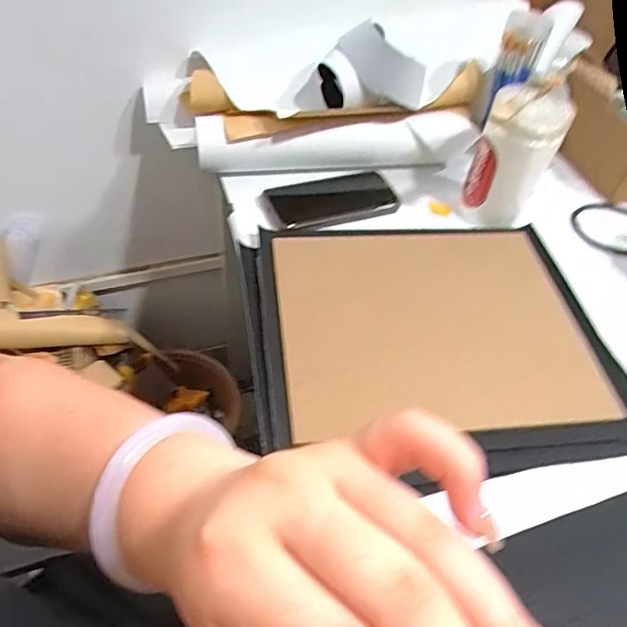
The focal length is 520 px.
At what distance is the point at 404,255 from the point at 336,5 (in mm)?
446

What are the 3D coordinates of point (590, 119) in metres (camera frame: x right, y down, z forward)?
(0.380, -0.265, 0.710)

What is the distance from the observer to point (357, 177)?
68.8 centimetres

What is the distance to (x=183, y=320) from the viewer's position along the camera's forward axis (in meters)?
1.105

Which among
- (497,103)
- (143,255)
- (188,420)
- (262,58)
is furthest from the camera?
(143,255)

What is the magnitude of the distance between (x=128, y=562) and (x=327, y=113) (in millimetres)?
533

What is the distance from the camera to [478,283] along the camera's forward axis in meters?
0.551

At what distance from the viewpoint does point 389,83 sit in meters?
0.637

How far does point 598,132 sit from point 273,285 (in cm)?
50.0

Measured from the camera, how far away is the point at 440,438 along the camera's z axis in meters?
0.160

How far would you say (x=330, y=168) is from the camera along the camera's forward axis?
686mm

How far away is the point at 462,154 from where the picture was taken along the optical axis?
0.697 m

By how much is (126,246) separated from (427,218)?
564 millimetres

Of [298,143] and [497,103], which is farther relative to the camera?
[298,143]

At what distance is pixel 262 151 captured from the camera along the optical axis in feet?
2.128

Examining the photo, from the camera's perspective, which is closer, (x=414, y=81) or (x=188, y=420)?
(x=188, y=420)

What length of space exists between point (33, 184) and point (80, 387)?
0.591m

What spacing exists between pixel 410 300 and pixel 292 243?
14.6 cm

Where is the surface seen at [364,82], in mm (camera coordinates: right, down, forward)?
(62, -282, 634)

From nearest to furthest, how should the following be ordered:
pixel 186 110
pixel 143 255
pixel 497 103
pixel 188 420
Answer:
pixel 188 420 < pixel 497 103 < pixel 186 110 < pixel 143 255

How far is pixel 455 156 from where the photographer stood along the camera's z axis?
0.704 metres

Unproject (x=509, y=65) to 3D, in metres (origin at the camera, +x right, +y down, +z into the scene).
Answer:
(0.243, -0.307, 0.643)

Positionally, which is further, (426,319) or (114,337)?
(114,337)
